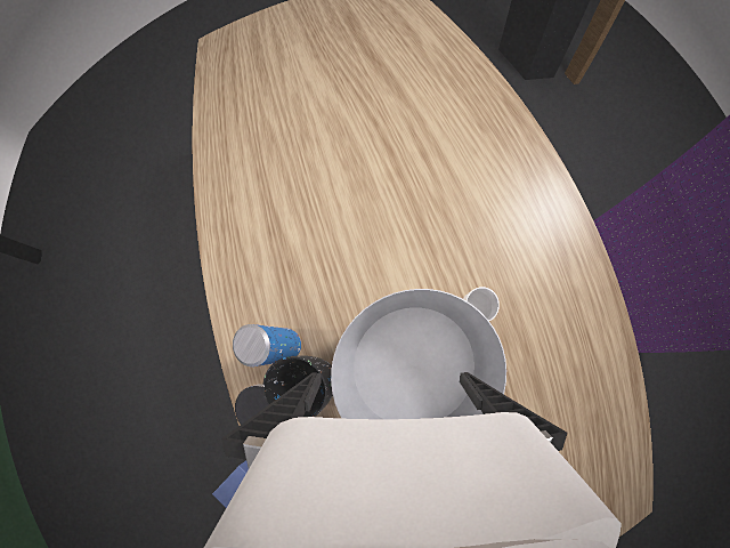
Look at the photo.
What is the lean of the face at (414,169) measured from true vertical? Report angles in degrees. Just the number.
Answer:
90
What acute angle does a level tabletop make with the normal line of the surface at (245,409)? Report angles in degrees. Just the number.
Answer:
90
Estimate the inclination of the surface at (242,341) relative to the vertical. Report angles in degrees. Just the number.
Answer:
90
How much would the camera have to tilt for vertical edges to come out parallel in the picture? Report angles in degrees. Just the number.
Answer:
77
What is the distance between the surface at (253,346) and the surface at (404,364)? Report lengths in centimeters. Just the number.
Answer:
23
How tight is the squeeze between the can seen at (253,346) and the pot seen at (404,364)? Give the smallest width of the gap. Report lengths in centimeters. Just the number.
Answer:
8
